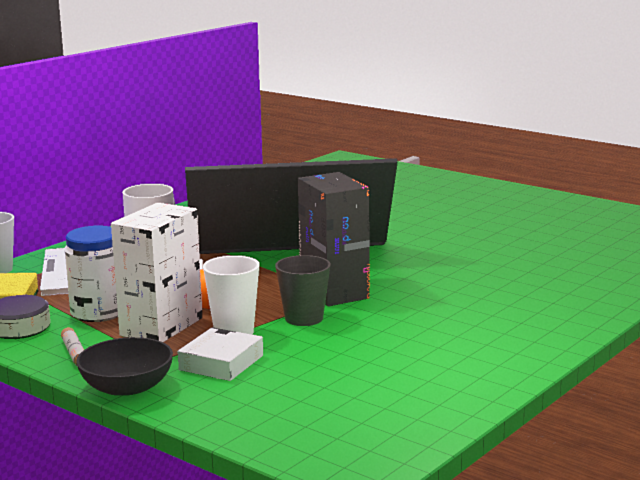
Along the camera's viewing axis, the bowl at (124, 364) is 1.47 m out.
The laptop at (270, 202) is at a depth of 1.81 m.
Measured from the camera, the marker at (72, 343) is 1.52 m away.
From the lens, the can at (23, 316) is about 1.57 m away.
The distance of the bowl at (124, 364) from the laptop at (270, 202) is about 0.44 m.
The camera depth at the point at (566, 459) is 2.99 m.
Measured from the camera, the closer of the point at (113, 268) and the point at (379, 220) is the point at (113, 268).
In the real scene, the can at (23, 316) and the marker at (72, 343) are separated by 0.10 m, point to point.
